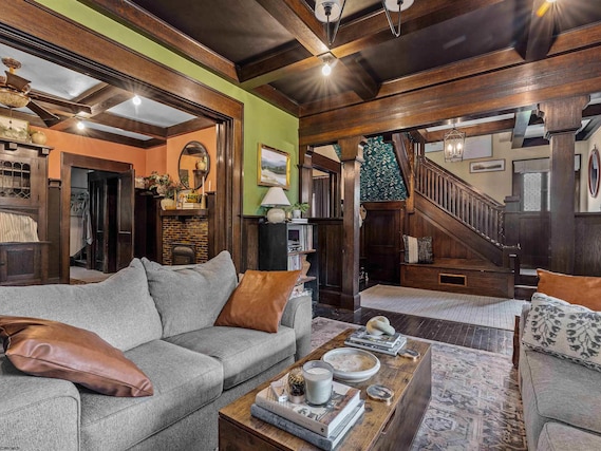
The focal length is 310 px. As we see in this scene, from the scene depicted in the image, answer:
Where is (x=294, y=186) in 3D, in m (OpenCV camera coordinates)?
(-0.09, -0.58, 4.55)

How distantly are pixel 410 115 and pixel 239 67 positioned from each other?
209 cm

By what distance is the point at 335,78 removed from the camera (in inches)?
146

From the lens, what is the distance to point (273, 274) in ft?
7.81

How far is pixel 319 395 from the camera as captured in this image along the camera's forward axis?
45.1 inches

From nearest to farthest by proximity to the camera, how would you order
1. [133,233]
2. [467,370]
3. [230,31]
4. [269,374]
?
[269,374] → [467,370] → [230,31] → [133,233]

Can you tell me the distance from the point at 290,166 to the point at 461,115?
2.26 m

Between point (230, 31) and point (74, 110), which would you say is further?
point (74, 110)

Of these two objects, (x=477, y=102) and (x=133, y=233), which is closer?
(x=477, y=102)

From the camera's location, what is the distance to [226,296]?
233cm

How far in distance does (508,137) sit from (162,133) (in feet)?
24.6

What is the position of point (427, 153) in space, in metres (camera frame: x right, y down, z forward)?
(3.42, -1.93, 8.18)

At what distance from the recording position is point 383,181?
6326 mm

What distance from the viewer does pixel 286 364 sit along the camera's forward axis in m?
2.14

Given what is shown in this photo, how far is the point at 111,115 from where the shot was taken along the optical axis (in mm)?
5291

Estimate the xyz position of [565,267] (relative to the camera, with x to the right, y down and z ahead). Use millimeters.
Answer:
(2608, 415, 2935)

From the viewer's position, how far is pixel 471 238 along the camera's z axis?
5.63 metres

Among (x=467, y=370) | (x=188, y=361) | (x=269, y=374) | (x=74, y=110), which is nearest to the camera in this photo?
(x=188, y=361)

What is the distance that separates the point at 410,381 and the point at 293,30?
2.67m

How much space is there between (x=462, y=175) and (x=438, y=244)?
9.19 feet

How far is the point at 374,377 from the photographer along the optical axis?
146 cm

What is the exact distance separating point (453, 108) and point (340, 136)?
1443mm

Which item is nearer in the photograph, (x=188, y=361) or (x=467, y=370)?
(x=188, y=361)
